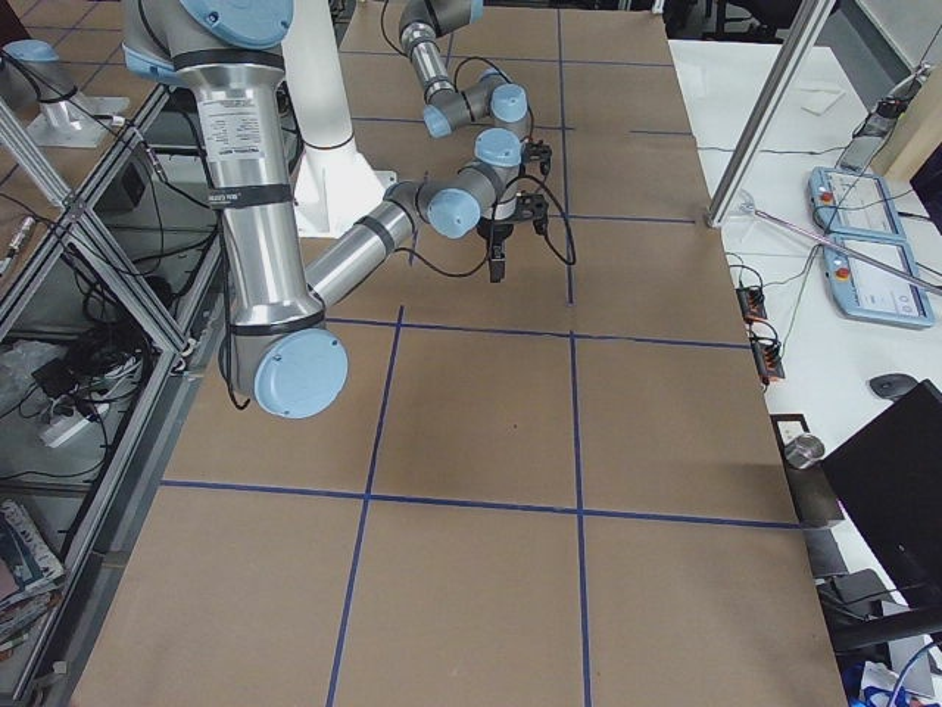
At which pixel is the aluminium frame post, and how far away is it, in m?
(810, 22), 1.015 m
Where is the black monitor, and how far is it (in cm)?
(885, 483), 86.0 cm
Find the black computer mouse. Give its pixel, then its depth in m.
(894, 386), 1.256 m
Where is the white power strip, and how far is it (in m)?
(59, 432), 1.871 m
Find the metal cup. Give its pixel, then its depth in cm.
(801, 451), 108.6 cm
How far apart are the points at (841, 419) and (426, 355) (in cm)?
95.0
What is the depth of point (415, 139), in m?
1.658
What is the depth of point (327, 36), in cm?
110.0
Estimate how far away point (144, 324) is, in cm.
197.7
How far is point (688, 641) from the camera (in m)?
0.886
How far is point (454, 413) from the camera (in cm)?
112.1
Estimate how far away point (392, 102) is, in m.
1.774
